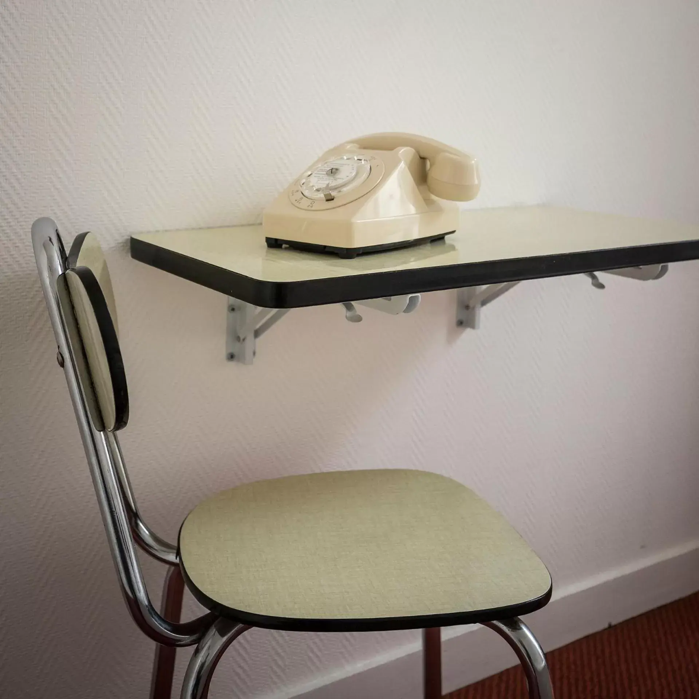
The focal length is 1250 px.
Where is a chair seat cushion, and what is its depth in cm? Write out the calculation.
Position in the image: (358, 553)
Edges: (179, 544), (545, 567)
Apparent size = sqrt((545 - 179)^2 + (567 - 544)^2) = 367 px
Actual size ≈ 37.5 cm
Depth = focal length * actual size / apparent size = 1250 * 37.5 / 367 = 127.7 cm
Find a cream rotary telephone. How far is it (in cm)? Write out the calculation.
Position in the image: (373, 196)
Edges: (262, 224), (476, 171)
Apparent size = sqrt((476 - 262)^2 + (224 - 171)^2) = 220 px
Actual size ≈ 23.9 cm
Depth = focal length * actual size / apparent size = 1250 * 23.9 / 220 = 135.8 cm
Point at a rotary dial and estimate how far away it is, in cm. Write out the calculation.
Position in the image: (335, 177)
Edges: (301, 191), (368, 164)
Apparent size = sqrt((368 - 301)^2 + (191 - 164)^2) = 72 px
Actual size ≈ 7.9 cm
Depth = focal length * actual size / apparent size = 1250 * 7.9 / 72 = 137.2 cm
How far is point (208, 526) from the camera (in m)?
1.328
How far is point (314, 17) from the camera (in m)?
1.517
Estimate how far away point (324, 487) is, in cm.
142.7
